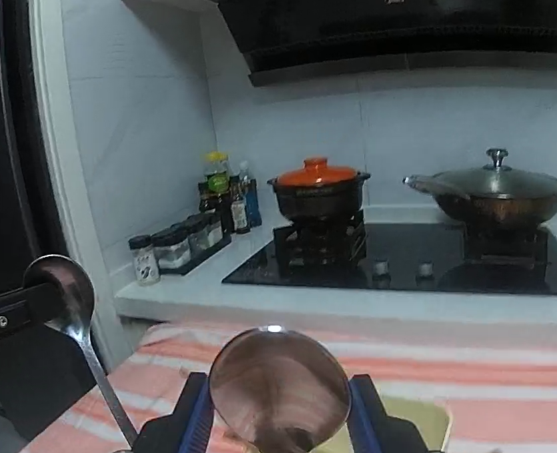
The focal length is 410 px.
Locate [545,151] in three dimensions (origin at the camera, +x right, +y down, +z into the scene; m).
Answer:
(0.732, -0.229, 0.949)

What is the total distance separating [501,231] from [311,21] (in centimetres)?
67.1

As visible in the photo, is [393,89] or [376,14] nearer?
[376,14]

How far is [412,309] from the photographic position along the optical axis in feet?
2.117

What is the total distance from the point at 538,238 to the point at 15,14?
1.223 metres

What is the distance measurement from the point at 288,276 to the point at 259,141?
0.574 m

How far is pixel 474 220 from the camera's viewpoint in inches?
29.46

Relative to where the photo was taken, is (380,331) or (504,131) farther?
(504,131)

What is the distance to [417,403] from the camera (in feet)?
1.121

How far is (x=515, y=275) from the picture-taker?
2.280 ft

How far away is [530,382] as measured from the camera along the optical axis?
47.6 cm

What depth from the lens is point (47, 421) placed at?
118.9 cm

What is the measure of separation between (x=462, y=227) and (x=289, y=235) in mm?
462

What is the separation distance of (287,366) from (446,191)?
0.607 metres

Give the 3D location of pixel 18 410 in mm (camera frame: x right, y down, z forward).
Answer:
(-1083, 726, 1316)

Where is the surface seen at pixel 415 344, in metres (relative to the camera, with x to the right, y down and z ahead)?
(0.221, 0.185, 0.612)

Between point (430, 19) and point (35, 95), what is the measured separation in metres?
0.898

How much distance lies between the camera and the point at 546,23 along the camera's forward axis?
73.6 centimetres

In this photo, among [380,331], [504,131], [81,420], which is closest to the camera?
[81,420]

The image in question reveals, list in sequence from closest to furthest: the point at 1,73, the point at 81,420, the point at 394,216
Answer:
the point at 81,420, the point at 1,73, the point at 394,216

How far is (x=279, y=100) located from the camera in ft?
3.990

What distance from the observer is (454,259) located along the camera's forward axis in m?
0.813

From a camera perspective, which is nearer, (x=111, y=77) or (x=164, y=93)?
(x=111, y=77)
